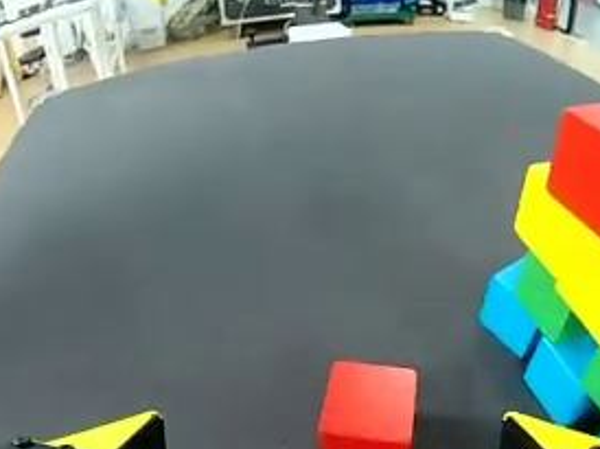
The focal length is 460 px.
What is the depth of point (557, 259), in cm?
14.3
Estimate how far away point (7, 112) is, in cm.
256.2
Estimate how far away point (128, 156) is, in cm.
34.3
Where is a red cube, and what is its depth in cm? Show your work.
Location: (371, 399)
Edges: (323, 413), (412, 425)
Apparent size = sqrt((412 - 323)^2 + (425 - 413)^2) = 90 px
Real size ≈ 2.9 cm
Distance from the camera = focal length * real size / apparent size = 460 * 2.9 / 90 = 14.8 cm
